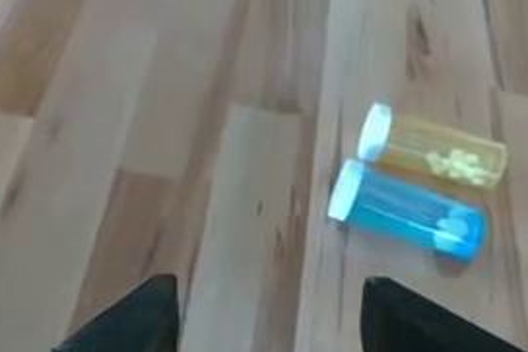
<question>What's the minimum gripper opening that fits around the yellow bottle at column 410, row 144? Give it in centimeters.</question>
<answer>2.4 centimeters</answer>
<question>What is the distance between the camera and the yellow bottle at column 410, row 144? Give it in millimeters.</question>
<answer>297 millimeters</answer>
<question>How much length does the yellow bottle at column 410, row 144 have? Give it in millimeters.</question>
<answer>68 millimeters</answer>
